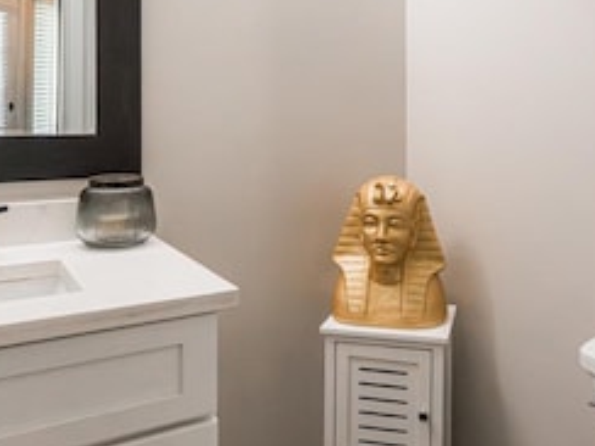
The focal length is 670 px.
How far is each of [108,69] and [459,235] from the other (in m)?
1.01

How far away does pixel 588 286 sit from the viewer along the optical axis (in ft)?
4.77

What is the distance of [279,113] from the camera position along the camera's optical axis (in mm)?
1803

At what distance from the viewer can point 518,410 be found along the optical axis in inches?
66.9

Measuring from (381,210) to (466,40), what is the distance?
1.75ft

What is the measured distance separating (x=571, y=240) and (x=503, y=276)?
0.85 ft

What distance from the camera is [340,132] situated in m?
1.89

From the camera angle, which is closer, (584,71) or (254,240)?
(584,71)

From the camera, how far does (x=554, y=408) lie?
5.19 ft

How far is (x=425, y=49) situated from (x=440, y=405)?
0.96m

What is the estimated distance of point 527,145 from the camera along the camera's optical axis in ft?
5.16

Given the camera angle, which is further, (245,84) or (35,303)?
(245,84)

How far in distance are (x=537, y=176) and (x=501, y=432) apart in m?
0.67

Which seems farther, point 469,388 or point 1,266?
point 469,388

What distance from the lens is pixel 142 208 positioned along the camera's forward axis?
4.98 feet

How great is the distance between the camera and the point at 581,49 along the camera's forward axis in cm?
139

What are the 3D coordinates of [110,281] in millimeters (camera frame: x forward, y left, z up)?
(1260, 324, -93)

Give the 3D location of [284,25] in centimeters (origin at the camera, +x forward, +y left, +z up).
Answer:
(177, 3, 54)

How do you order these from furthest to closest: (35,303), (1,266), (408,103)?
(408,103), (1,266), (35,303)

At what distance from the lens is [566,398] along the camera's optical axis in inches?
60.8

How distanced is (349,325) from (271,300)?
0.27m

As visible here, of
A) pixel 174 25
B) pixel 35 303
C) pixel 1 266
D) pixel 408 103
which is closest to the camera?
pixel 35 303

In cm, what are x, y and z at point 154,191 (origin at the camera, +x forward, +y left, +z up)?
(169, 34, 9)
